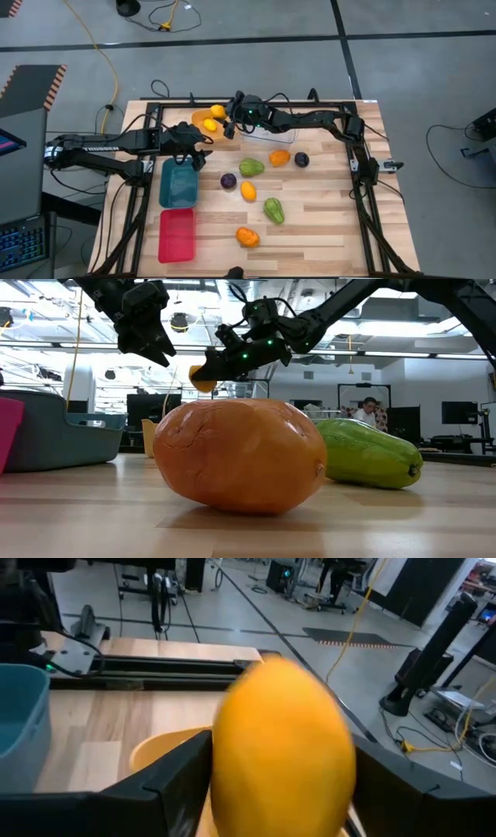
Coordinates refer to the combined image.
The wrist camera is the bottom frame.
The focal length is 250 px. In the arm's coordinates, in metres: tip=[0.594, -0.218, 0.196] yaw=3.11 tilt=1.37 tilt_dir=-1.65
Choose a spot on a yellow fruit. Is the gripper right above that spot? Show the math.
Yellow fruit: at (282, 748)
Where the gripper would land: (276, 743)
Offset right in the picture ≈ -0.004 m
Offset up in the picture ≈ -0.024 m
Picture right, in the arm's axes = (cos(yaw), sin(yaw)) = (cos(3.11), sin(3.11)) = (-1.000, 0.032)
Picture up, in the arm's axes = (-sin(yaw), cos(yaw)) = (-0.032, -1.000)
Move = offset right · picture right + offset up · picture up = -0.004 · (-1.000, 0.032) + (-0.024) · (-0.032, -1.000) = (0.005, 0.024) m
New position = tip + move = (0.594, -0.218) + (0.005, 0.024) = (0.599, -0.194) m
Distance to move = √(0.005² + 0.024²) = 0.025 m
Lined up (within 0.02 m)? 0.025 ≥ 0.02, so no
